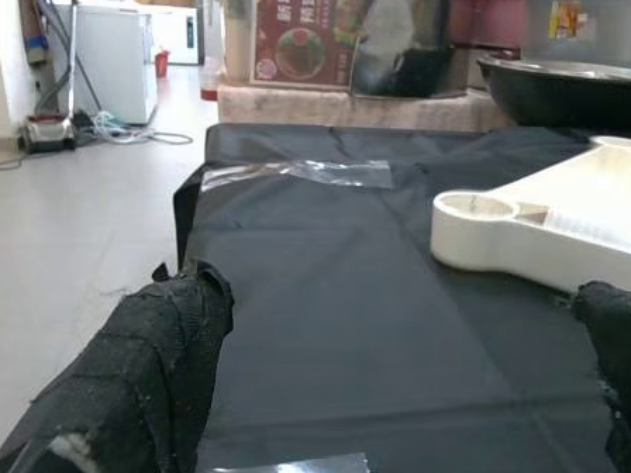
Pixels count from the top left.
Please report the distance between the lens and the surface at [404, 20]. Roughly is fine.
Around 38 in.

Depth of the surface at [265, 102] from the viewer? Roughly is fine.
Around 38 in.

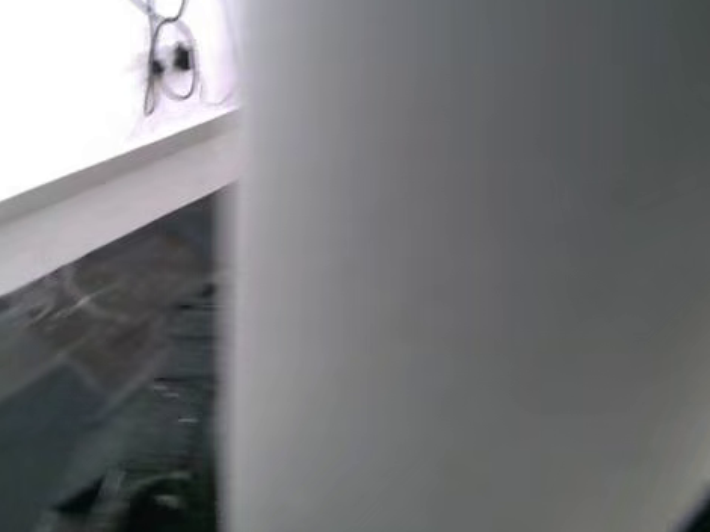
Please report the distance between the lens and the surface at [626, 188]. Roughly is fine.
Around 2 in.

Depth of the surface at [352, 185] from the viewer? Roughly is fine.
Around 2 in.

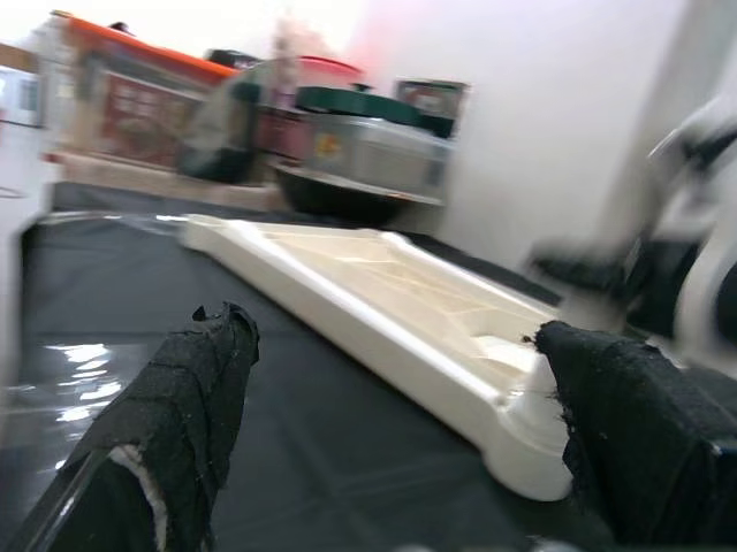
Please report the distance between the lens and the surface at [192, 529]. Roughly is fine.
Around 3 in.

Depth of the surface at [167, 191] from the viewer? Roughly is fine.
Around 42 in.

